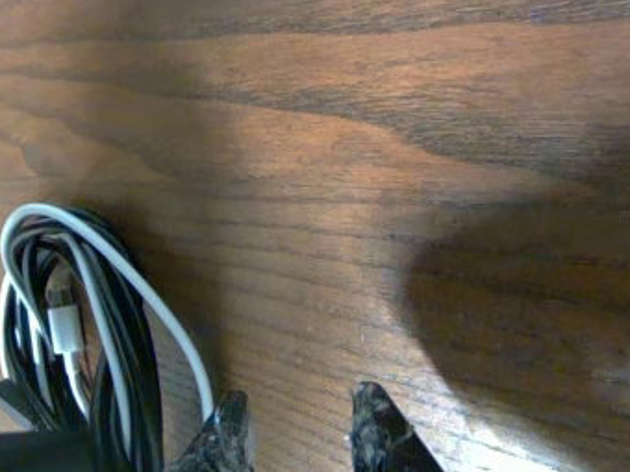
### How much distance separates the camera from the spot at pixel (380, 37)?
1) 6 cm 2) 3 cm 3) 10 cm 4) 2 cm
3)

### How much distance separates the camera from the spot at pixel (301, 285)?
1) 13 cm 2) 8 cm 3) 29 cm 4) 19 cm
1)

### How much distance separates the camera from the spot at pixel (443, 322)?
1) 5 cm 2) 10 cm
2)

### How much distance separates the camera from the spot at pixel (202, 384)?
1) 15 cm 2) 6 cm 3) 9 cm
1)

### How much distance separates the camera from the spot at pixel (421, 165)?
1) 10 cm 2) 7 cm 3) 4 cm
1)

